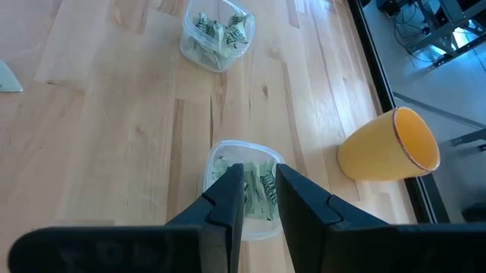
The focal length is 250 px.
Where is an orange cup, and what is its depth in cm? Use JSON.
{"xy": [389, 152], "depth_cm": 29.2}
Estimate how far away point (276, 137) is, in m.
0.34
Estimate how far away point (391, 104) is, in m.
0.48
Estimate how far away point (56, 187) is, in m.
0.20
